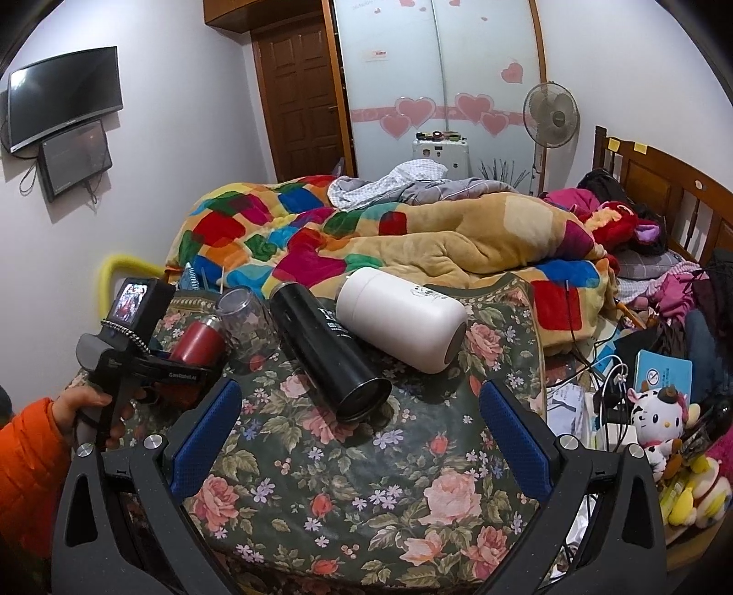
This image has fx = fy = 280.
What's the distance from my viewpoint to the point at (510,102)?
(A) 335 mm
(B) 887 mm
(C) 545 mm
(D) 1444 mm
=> (D)
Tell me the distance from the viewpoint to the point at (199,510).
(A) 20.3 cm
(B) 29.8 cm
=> (A)
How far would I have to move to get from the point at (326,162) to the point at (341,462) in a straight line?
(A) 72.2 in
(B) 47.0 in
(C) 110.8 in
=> (C)
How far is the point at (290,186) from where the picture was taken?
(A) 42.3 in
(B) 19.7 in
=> (A)
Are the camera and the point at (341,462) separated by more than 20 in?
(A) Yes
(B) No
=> (B)
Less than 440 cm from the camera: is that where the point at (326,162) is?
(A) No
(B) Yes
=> (B)
